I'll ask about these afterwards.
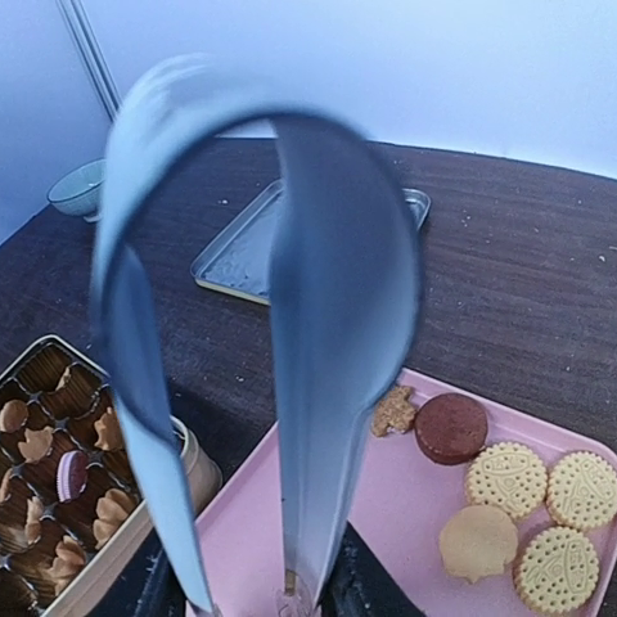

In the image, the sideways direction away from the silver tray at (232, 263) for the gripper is right.
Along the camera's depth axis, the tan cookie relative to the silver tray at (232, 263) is closer.
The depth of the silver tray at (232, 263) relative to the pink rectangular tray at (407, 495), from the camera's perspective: farther.
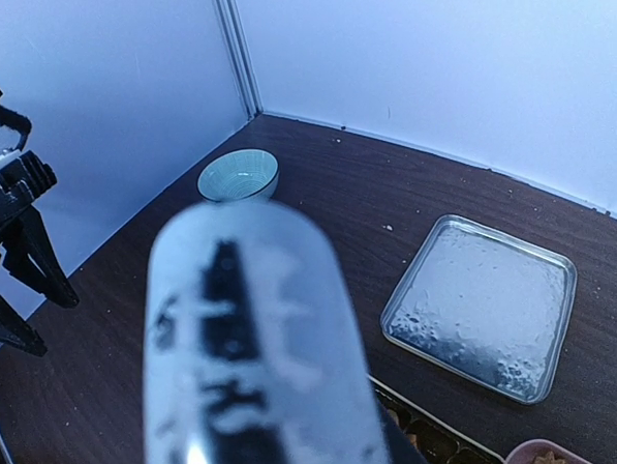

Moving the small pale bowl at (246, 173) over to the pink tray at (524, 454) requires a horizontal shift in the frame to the right.
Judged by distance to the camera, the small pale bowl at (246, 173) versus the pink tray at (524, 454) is farther.
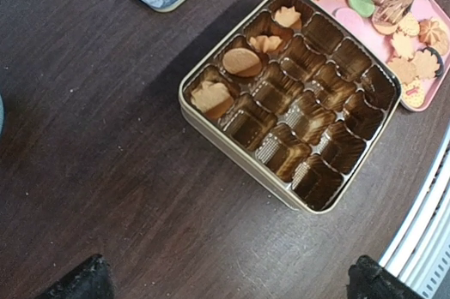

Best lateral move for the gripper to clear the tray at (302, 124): left.
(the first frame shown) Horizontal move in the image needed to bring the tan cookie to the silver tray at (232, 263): left.
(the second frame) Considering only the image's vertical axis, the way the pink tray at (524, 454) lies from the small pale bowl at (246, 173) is down.
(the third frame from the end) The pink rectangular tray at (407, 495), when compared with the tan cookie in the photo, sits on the left.
